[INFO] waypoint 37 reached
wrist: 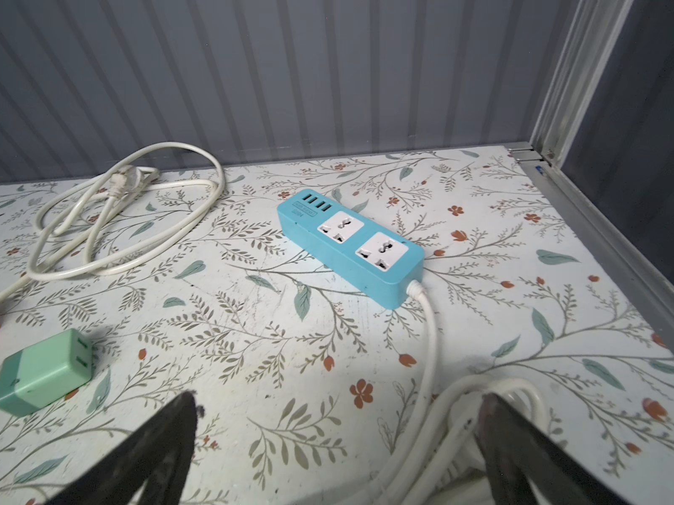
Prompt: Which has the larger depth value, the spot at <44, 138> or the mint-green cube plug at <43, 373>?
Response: The spot at <44, 138>

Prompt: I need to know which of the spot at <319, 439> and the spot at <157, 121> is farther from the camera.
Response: The spot at <157, 121>

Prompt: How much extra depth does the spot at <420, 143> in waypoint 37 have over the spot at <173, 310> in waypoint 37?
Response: 19.5cm

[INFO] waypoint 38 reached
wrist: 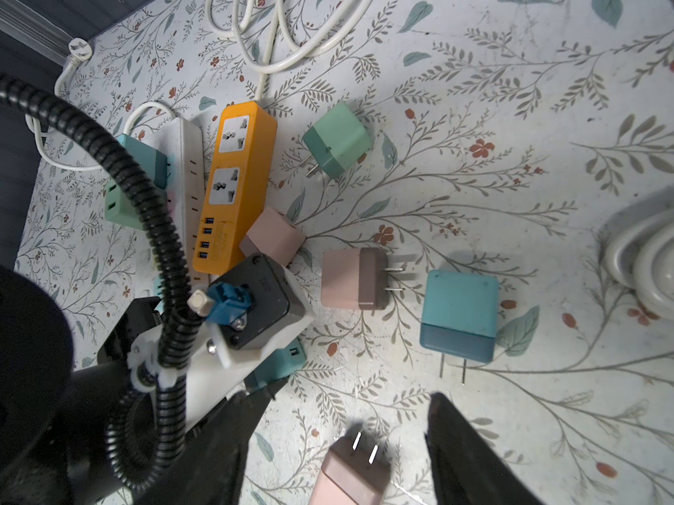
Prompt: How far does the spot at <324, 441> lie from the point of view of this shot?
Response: 22.0cm

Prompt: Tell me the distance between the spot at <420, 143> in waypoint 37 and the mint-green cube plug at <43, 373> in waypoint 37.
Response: 49.3cm

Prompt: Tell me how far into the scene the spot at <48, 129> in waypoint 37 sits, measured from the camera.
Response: 47.8cm

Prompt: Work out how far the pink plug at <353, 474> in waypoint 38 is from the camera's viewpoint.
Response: 18.0cm

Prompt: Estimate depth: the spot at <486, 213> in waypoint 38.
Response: 19.5cm

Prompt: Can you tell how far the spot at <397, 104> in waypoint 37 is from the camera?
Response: 42.3cm

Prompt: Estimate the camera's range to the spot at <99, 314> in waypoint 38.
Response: 38.1cm

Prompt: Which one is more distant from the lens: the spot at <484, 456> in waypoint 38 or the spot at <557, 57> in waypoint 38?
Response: The spot at <557, 57> in waypoint 38

